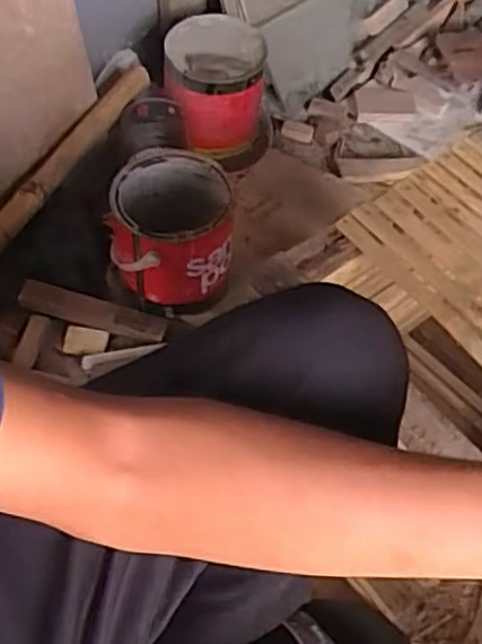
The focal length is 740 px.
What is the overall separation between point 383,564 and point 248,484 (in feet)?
0.256

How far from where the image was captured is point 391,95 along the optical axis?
1254mm

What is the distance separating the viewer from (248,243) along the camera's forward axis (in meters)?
1.064

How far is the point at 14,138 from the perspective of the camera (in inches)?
39.28

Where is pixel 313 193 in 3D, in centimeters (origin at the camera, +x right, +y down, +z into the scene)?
(10.7, -19.0, 109.4)

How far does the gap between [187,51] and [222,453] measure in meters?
0.832

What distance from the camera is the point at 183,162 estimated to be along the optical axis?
0.936 meters

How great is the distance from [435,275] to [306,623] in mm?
357

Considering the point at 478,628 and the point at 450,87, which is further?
the point at 450,87

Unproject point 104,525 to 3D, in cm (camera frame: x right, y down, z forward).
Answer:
(-6.8, 10.1, 37.0)

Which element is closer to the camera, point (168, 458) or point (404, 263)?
point (168, 458)

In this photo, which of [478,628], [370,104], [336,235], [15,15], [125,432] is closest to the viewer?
[125,432]

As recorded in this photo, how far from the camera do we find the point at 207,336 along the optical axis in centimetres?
45.6

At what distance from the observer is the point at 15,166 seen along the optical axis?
1015mm

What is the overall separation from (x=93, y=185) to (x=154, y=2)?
0.337 meters

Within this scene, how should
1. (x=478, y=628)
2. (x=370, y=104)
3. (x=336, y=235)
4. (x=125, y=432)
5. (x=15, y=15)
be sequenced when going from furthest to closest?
(x=370, y=104) → (x=15, y=15) → (x=478, y=628) → (x=336, y=235) → (x=125, y=432)

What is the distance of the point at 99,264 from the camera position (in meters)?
0.977

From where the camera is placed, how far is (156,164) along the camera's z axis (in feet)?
3.065

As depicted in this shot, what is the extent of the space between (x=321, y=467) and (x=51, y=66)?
31.43 inches

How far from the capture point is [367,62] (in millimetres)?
1267

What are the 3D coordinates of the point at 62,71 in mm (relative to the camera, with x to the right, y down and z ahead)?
(-247, -346, 1003)

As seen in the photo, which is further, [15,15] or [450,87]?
[450,87]

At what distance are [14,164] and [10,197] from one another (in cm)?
4.9
